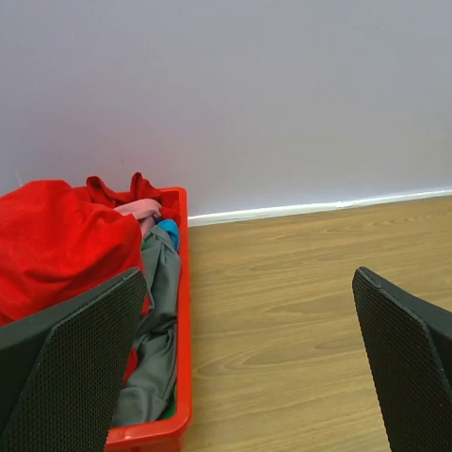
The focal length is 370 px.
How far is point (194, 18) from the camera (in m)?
0.530
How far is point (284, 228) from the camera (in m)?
0.691
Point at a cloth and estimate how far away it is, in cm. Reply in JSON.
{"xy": [143, 209], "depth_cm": 51.7}
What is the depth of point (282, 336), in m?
0.493
